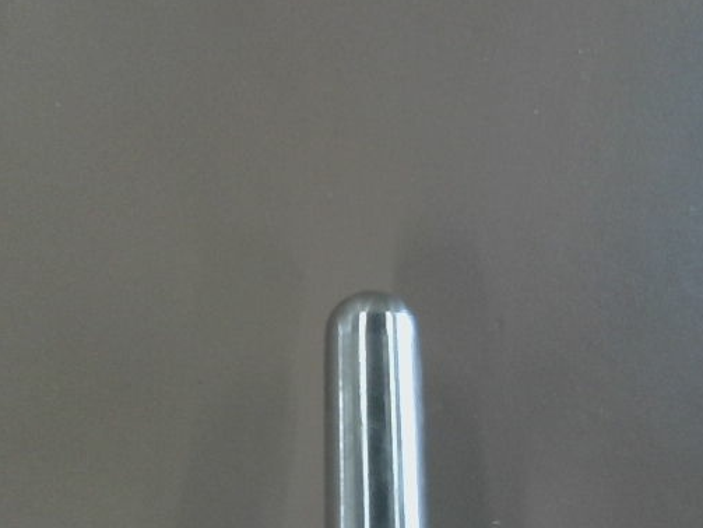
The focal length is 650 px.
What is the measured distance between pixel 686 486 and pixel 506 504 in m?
0.061

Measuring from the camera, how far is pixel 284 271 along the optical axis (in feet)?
0.683

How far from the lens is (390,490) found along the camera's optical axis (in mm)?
164

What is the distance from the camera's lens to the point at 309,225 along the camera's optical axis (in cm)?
21.1

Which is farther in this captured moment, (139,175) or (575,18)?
(575,18)

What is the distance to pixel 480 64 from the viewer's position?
0.223 metres

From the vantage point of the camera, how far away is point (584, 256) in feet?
0.717

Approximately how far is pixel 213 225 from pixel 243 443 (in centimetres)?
6.9

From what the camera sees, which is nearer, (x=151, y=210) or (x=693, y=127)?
(x=151, y=210)

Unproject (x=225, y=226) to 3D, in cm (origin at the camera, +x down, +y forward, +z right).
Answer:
(-1.2, 20.8, -4.0)

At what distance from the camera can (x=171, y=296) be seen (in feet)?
0.667

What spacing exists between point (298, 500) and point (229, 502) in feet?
0.068

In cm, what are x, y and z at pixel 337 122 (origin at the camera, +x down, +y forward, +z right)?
(-4.7, 21.6, -0.5)

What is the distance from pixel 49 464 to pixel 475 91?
18.1 cm

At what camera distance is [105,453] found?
0.644 ft

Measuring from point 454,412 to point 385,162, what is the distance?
8.4 cm

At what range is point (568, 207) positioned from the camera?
22.0 cm

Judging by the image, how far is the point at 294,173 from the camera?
0.695 ft

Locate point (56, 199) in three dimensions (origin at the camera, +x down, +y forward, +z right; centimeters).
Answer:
(-2.1, 20.3, -9.3)

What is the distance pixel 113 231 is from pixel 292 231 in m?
0.057

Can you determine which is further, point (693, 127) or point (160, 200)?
point (693, 127)
